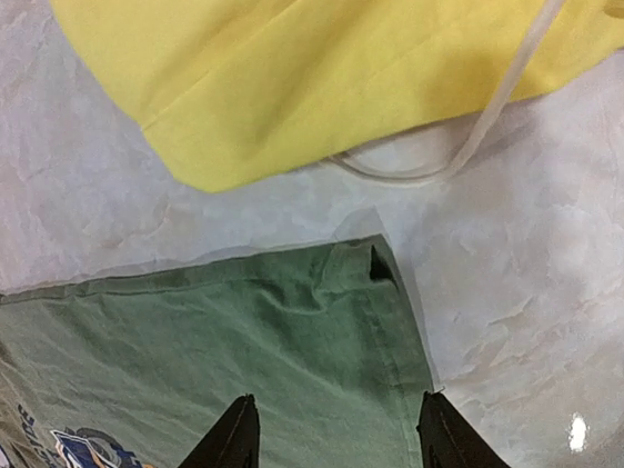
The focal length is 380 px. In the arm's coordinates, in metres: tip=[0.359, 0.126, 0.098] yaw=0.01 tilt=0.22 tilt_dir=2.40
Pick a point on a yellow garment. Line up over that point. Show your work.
Yellow garment: pixel (258, 65)
Going straight down, the gripper lands at: (366, 283)
Offset right in the picture ≈ -0.023 m
Offset up in the picture ≈ 0.090 m
Picture right, in the arm's axes = (cos(yaw), sin(yaw)) = (cos(0.01), sin(0.01)) = (1.000, 0.010)
Picture up, in the arm's axes = (-sin(yaw), cos(yaw)) = (-0.010, 1.000)
Move = offset right * picture right + offset up * picture up = -0.023 * (1.000, 0.010) + 0.090 * (-0.010, 1.000) = (-0.024, 0.090) m
Goal = tip + move = (0.359, 0.126) + (-0.024, 0.090) = (0.335, 0.216) m
Length of the move = sqrt((-0.024)^2 + 0.090^2) = 0.093 m
Already lined up (within 0.02 m)? 0.093 >= 0.02, so no
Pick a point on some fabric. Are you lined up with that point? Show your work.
Fabric: pixel (112, 375)
Going straight down, the gripper lands at: (366, 283)
Offset right in the picture ≈ -0.187 m
Offset up in the picture ≈ -0.097 m
Picture right, in the arm's axes = (cos(yaw), sin(yaw)) = (cos(0.01), sin(0.01)) = (1.000, 0.010)
Picture up, in the arm's axes = (-sin(yaw), cos(yaw)) = (-0.010, 1.000)
Move = offset right * picture right + offset up * picture up = -0.187 * (1.000, 0.010) + (-0.097) * (-0.010, 1.000) = (-0.186, -0.099) m
Goal = tip + move = (0.359, 0.126) + (-0.186, -0.099) = (0.173, 0.027) m
Length of the move = sqrt((-0.186)^2 + (-0.099)^2) = 0.211 m
Lined up (within 0.02 m)? 0.211 >= 0.02, so no
